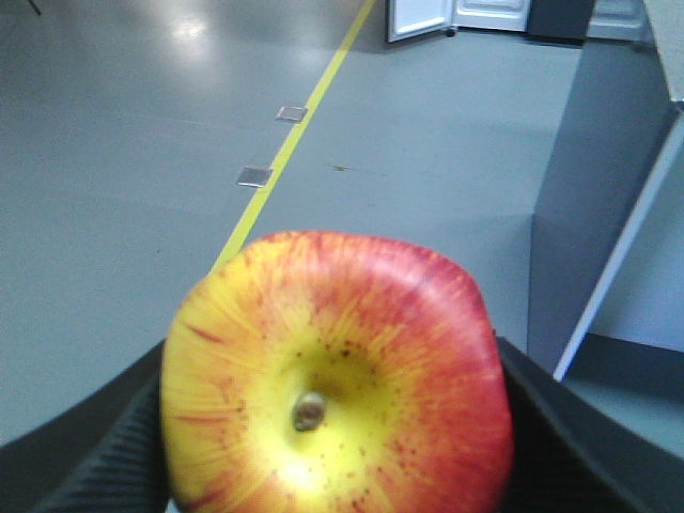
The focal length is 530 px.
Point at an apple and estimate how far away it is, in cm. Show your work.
Location: (353, 322)
Edges: (162, 371), (501, 371)
Apparent span = 501 - 162 = 339 px
True span ≈ 6.3 cm
Depth = focal length * true span / apparent span = 530 * 6.3 / 339 = 9.8 cm
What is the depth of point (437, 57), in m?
2.589
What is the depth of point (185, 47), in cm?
278.4
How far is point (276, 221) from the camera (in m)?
1.839
